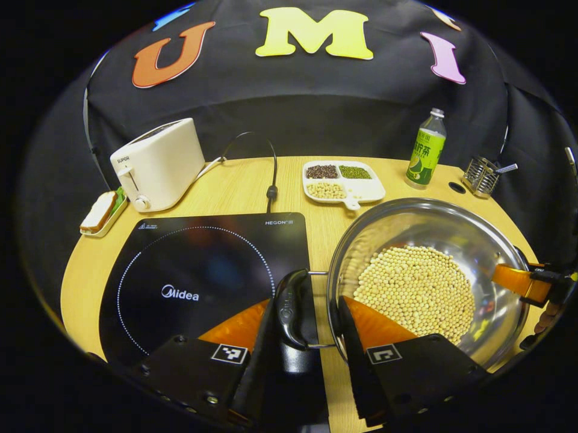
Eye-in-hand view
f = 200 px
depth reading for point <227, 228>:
23.3 cm
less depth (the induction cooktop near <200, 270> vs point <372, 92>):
the induction cooktop near <200, 270>
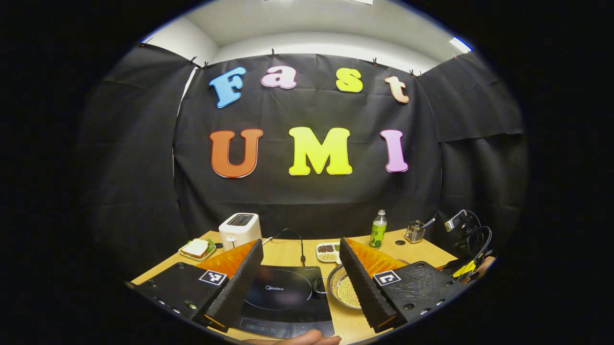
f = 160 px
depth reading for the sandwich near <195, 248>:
42.5 cm
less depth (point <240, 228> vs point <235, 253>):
point <235, 253>
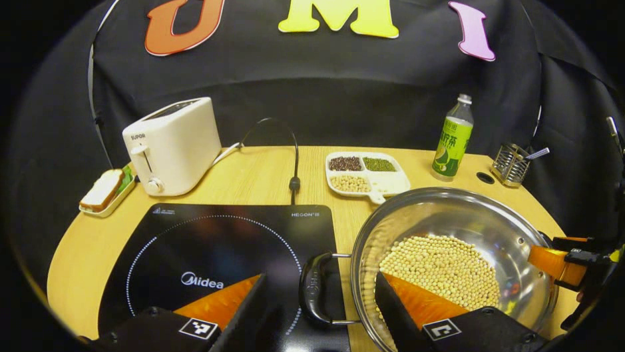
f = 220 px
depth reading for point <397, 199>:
22.6 cm
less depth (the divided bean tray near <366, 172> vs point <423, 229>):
point <423, 229>
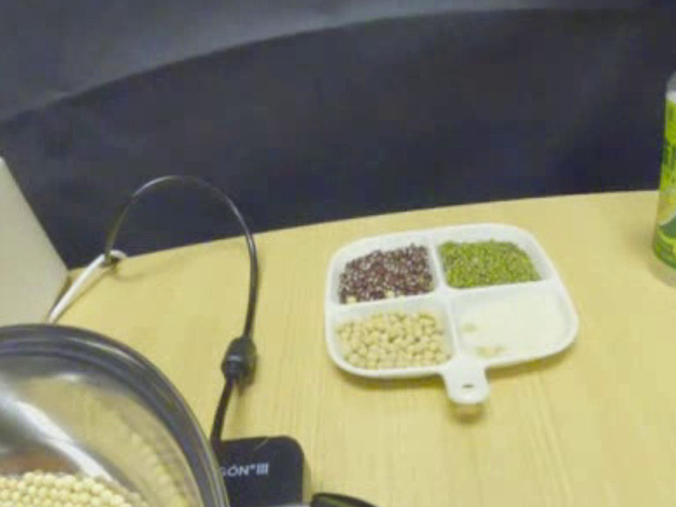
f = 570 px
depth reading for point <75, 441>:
20.4 cm
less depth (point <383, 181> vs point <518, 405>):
point <518, 405>
